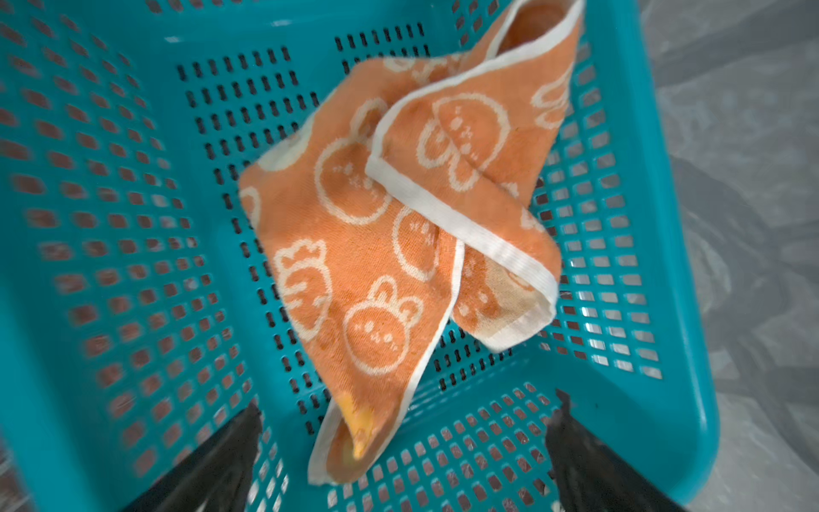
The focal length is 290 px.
(1) The distance from the gripper fingertips to the towel seen at (385, 203) is what, in centimeters? Format: JSON
Solution: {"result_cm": 11.3}
(2) How far must I push the gripper forward so the fingertips line up with the teal basket seen at (149, 94), in centimeters? Format: JSON
Solution: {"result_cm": 12.1}
(3) What is the two-direction offset between the gripper axis and the teal basket seen at (149, 94), in centimeters? Format: JSON Positive means right and down.
Solution: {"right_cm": -13.6, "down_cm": -9.1}
